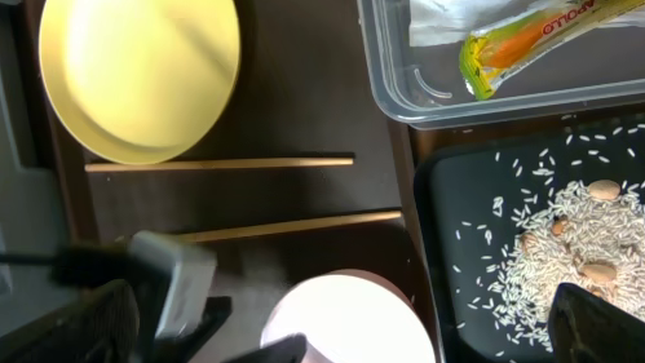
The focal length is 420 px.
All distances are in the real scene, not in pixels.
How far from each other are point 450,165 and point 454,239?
0.05 m

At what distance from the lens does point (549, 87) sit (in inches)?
10.54

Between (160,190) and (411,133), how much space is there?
0.21 metres

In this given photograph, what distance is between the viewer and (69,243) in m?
0.39

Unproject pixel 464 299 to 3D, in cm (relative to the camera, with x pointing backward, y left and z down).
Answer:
(-30.3, -10.3, 8.5)

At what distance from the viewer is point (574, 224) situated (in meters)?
0.28

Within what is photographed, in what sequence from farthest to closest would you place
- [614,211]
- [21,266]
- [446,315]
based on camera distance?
[21,266] → [446,315] → [614,211]

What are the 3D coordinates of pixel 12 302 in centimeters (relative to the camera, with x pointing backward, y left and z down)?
(-33.9, 24.3, 9.5)

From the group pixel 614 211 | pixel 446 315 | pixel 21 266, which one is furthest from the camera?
pixel 21 266

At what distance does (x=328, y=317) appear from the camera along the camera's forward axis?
32.3cm

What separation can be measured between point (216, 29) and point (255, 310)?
8.99 inches

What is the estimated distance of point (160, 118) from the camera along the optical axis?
351 millimetres

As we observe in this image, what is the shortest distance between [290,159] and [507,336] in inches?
8.04

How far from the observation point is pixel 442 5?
26.1cm

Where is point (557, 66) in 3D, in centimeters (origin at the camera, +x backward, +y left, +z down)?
(-26.5, -15.4, -7.5)

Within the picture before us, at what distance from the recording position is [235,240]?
0.35 meters

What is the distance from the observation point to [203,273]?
21.6 centimetres

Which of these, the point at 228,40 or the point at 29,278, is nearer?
the point at 228,40

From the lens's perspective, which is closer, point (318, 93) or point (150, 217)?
point (318, 93)

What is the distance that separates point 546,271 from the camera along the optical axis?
283 mm

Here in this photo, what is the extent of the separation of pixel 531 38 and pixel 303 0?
0.16 m

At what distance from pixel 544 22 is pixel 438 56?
0.07m

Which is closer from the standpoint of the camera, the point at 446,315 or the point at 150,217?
the point at 446,315
